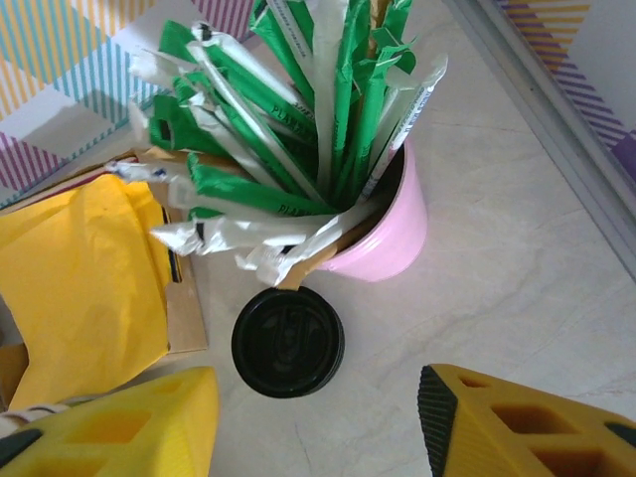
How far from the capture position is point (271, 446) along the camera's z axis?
34.9 centimetres

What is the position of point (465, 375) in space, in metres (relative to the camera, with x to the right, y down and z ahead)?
(0.032, 0.029, 0.083)

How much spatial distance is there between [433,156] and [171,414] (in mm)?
326

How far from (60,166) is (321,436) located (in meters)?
0.474

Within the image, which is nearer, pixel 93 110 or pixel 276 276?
pixel 276 276

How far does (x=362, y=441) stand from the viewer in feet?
1.068

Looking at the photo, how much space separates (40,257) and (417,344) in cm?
39.4

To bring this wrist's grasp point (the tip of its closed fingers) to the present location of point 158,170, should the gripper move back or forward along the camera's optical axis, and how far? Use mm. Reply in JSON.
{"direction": "forward", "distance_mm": 74}

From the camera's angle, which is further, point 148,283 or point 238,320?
point 148,283

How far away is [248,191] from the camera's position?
0.191 metres

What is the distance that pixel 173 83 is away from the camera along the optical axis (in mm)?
171

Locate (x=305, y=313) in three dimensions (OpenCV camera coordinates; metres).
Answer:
(-0.006, 0.061, 0.326)

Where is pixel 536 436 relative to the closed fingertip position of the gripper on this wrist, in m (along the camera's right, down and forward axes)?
(0.033, -0.005, -0.033)

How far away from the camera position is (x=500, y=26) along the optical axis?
1.204 ft

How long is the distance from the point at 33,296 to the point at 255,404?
0.269 m

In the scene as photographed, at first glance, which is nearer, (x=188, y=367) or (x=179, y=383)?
(x=179, y=383)

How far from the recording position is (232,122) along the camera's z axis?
18.6 cm

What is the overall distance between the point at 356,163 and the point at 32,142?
44.9 cm

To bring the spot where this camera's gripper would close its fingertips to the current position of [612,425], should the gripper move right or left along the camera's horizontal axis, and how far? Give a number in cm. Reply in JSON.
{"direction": "right", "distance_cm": 4.6}

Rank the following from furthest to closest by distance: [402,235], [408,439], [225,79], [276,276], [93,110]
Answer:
[93,110]
[408,439]
[402,235]
[225,79]
[276,276]

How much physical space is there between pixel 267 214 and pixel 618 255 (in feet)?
0.880

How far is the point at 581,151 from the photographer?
0.320 metres

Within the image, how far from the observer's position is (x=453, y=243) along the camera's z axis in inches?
12.94

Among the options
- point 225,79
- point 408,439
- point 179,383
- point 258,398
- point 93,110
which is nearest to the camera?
point 179,383

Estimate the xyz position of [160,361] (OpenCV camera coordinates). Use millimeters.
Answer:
(-134, 106, 340)

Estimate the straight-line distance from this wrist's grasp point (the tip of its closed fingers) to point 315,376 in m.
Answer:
0.219

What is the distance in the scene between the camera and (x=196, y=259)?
0.407m
